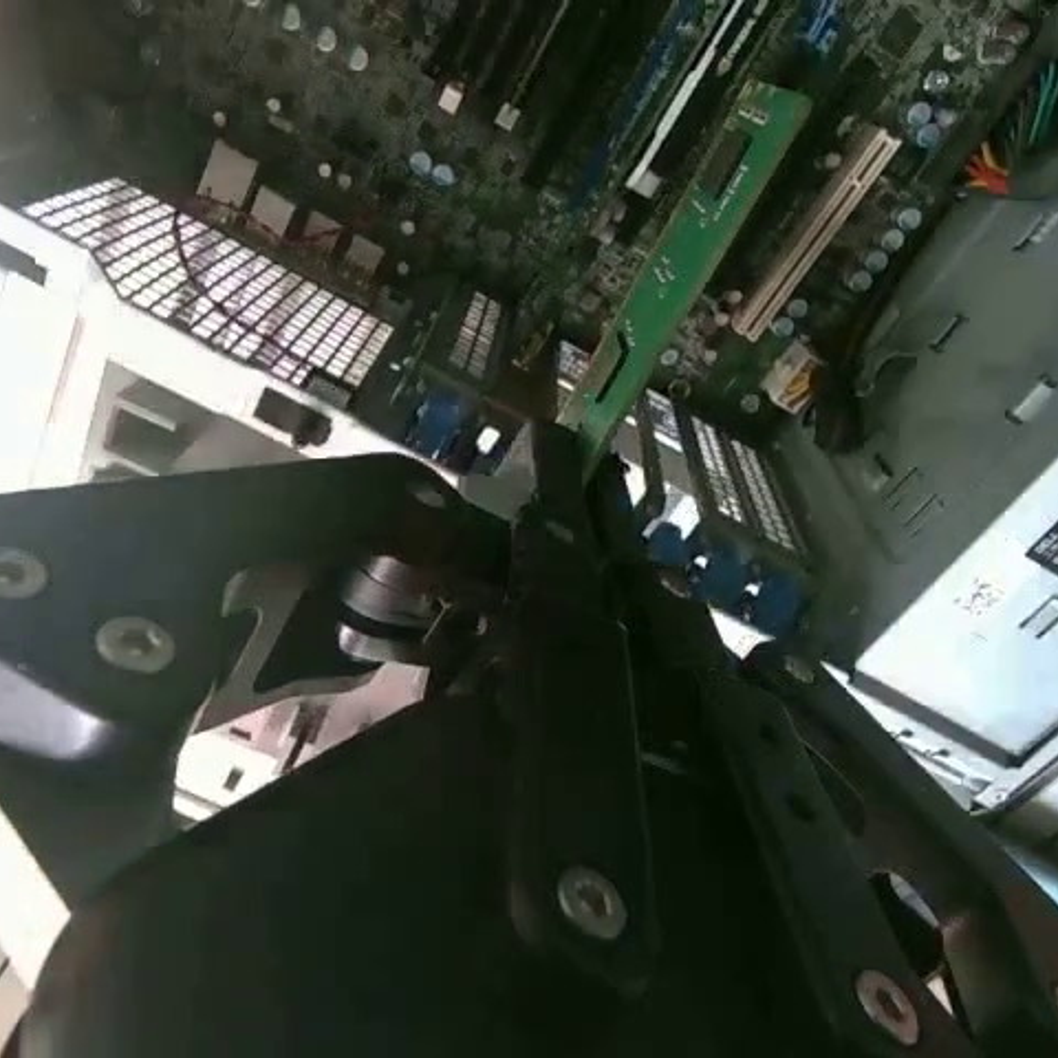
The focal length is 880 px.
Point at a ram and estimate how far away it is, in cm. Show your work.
Location: (693, 245)
Opposite edges: (579, 432), (784, 90)
Apparent size = √((784 − 579)² + (432 − 90)²) = 399 px
Actual size ≈ 6.9 cm
Depth = focal length × actual size / apparent size = 880 × 6.9 / 399 = 15.2 cm
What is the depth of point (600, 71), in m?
0.313
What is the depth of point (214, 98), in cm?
32.8
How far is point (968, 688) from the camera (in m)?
0.258
